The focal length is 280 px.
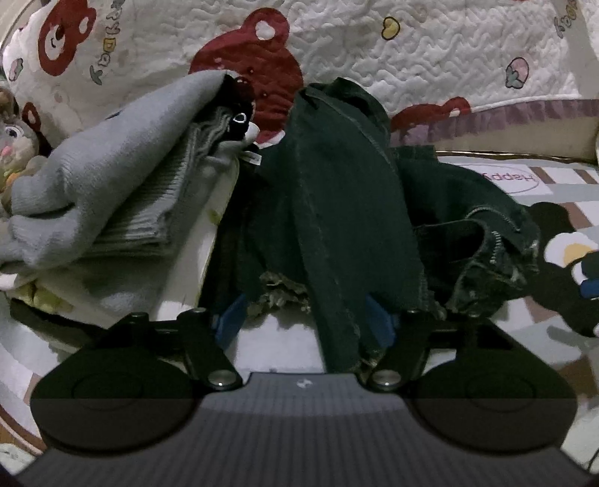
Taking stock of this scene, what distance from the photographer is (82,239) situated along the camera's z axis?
0.381 feet

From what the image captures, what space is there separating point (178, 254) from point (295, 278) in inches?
3.95

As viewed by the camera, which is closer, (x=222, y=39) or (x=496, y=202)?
(x=496, y=202)

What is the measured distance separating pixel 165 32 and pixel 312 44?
263mm

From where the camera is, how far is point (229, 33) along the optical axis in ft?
1.218

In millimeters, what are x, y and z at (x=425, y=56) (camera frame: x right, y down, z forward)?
(213, -308, 384)

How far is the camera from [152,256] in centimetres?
16.5

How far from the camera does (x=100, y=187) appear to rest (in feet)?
0.386

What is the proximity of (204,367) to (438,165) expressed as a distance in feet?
0.975

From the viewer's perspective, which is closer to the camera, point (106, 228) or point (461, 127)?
point (106, 228)

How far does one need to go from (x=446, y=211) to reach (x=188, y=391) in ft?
0.815

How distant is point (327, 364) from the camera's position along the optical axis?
196mm

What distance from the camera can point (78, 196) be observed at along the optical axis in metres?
0.109

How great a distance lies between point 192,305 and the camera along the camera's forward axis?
187 millimetres

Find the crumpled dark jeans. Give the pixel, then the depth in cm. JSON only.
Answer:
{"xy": [337, 210], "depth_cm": 25.6}

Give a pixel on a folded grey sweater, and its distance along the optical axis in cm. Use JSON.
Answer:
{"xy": [112, 180], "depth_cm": 12.5}

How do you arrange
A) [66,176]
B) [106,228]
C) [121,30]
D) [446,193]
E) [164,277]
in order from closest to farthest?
[66,176], [106,228], [164,277], [446,193], [121,30]

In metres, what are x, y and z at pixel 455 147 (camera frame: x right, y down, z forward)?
(0.312, -0.176, 0.496)

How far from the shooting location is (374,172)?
0.887 feet
